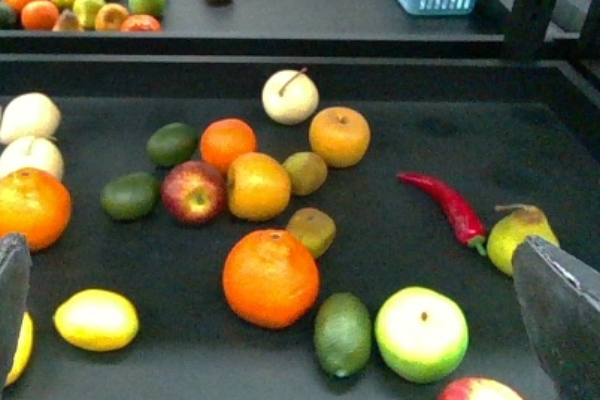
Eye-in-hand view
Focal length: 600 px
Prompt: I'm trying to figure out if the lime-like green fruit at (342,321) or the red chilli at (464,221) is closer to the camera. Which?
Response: lime-like green fruit

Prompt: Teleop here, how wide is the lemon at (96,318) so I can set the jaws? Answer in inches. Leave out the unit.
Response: 3.3

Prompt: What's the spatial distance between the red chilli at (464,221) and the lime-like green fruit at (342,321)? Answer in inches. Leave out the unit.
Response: 9.9

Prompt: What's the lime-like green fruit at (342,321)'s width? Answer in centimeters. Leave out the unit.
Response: 5.3

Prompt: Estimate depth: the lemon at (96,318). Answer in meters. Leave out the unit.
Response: 0.574

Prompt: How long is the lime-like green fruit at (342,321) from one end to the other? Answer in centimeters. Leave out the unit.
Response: 7.7

